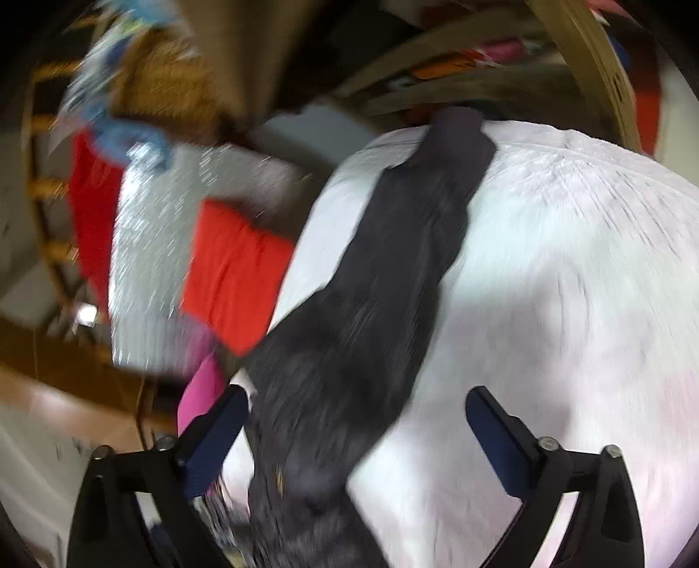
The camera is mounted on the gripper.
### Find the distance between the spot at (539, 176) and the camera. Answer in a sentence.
In camera coordinates, the spot at (539, 176) has a depth of 13.9 centimeters.

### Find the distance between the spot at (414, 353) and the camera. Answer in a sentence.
In camera coordinates, the spot at (414, 353) has a depth of 19.0 centimeters.

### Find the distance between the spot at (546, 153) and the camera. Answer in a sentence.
In camera coordinates, the spot at (546, 153) has a depth of 13.7 centimeters.

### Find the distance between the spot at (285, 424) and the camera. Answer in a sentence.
In camera coordinates, the spot at (285, 424) has a depth of 22.6 centimeters.

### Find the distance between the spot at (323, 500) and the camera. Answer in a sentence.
In camera coordinates, the spot at (323, 500) has a depth of 22.5 centimeters.

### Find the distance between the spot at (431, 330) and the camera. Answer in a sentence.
In camera coordinates, the spot at (431, 330) has a depth of 19.2 centimeters.

